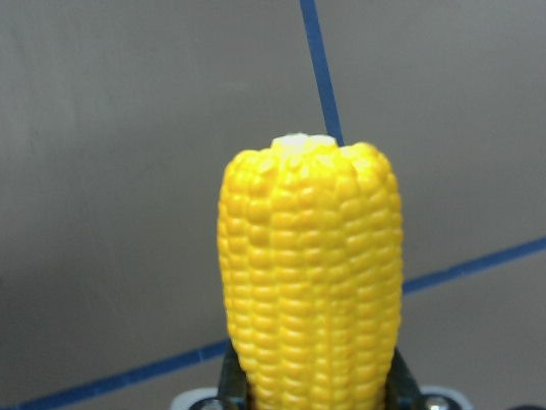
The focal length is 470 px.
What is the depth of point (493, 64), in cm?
32.7
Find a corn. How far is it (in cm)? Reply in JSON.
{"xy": [311, 235], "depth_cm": 11.2}
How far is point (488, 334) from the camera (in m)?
0.344
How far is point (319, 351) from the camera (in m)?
0.120
